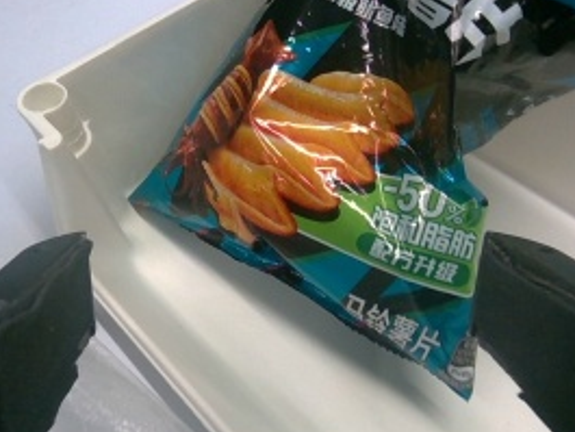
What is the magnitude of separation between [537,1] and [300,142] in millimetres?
80

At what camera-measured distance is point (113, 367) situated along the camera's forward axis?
7.64 inches

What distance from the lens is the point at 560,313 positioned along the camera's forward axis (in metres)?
0.076

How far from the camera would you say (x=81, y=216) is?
0.185 meters

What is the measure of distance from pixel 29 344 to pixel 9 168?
0.740 ft

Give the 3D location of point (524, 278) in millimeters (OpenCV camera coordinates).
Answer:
(40, 11, 83)

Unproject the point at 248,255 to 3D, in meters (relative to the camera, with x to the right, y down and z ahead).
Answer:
(-0.017, 0.017, 0.198)

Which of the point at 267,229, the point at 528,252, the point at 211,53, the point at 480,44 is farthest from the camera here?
the point at 211,53

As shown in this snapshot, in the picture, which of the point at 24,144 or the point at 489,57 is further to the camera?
the point at 24,144

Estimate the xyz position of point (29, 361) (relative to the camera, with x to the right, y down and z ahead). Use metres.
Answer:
(-0.039, 0.022, 0.066)

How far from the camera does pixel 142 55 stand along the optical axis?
202 millimetres

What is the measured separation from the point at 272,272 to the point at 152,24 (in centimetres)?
11.7

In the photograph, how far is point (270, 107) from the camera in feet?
0.568

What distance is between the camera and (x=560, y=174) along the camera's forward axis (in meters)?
0.246

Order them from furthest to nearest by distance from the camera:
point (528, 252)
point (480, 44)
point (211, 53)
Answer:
point (211, 53), point (480, 44), point (528, 252)

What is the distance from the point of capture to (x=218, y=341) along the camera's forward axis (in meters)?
0.202

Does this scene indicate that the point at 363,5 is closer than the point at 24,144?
Yes

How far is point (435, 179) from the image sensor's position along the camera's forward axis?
16.1 cm

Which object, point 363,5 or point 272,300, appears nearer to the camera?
point 363,5

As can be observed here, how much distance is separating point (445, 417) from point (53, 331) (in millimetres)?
166

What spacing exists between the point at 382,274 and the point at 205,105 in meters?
0.100

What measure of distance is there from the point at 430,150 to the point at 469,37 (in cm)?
3.6

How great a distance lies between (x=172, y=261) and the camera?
22.2 cm
